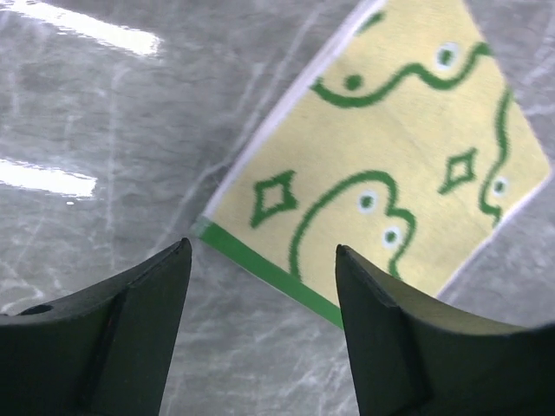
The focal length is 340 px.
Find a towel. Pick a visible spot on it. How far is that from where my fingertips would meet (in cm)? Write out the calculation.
Where the fingertips would meet: pixel (262, 250), depth ≈ 14.9 cm
Towel: pixel (397, 153), depth ≈ 26.7 cm
Forward = object depth − fingertip depth = 26.7 − 14.9 = 11.8 cm
Right of the fingertips ≈ 10.1 cm
Down from the fingertips ≈ -6.2 cm
Total distance = √(forward² + right² + down²) = √(11.8² + 10.1² + (-6.2)²) = 16.7 cm
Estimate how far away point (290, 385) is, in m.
0.311
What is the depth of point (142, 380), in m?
0.097
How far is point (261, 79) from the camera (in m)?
0.217
